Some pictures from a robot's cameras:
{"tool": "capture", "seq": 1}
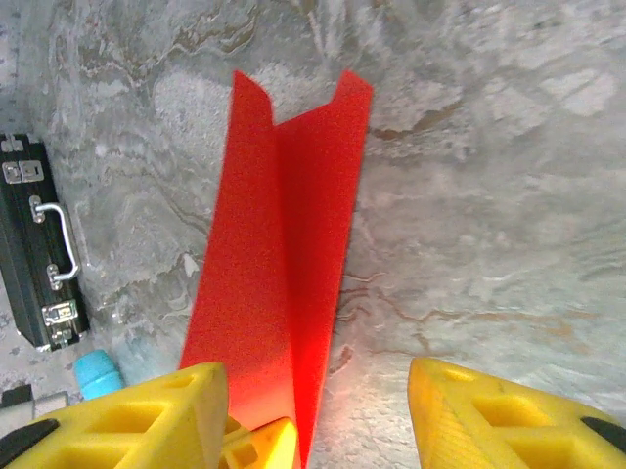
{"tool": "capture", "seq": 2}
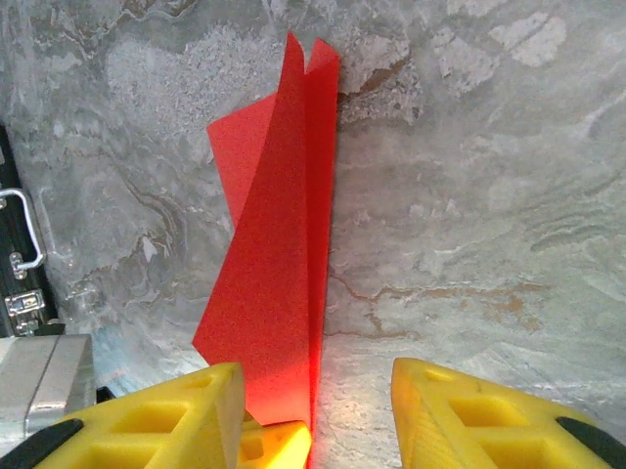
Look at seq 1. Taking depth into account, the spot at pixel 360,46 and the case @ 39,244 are fifty-four centimetres apart.
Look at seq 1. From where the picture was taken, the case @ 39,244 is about fifty-one centimetres away.
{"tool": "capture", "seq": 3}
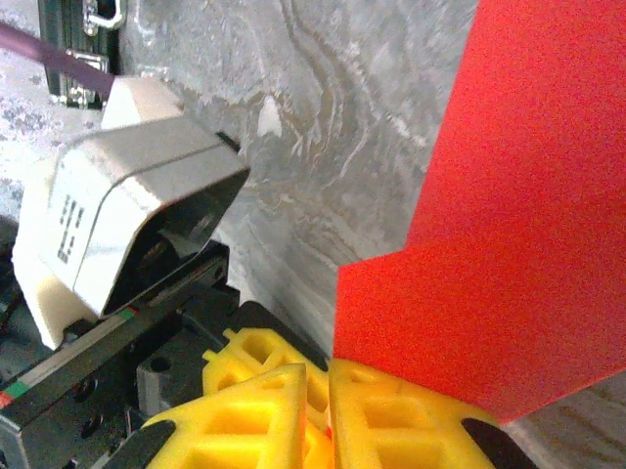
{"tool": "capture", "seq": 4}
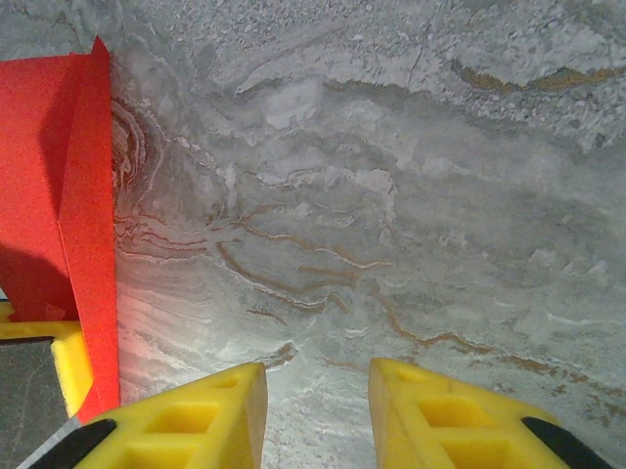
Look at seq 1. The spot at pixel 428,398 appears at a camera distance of eight centimetres.
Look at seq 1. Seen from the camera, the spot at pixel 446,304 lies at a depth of fifteen centimetres.
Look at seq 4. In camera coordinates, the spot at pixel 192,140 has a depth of sixteen centimetres.
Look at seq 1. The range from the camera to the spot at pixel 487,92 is twelve centimetres.
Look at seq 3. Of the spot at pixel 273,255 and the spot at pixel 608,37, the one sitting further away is the spot at pixel 273,255.
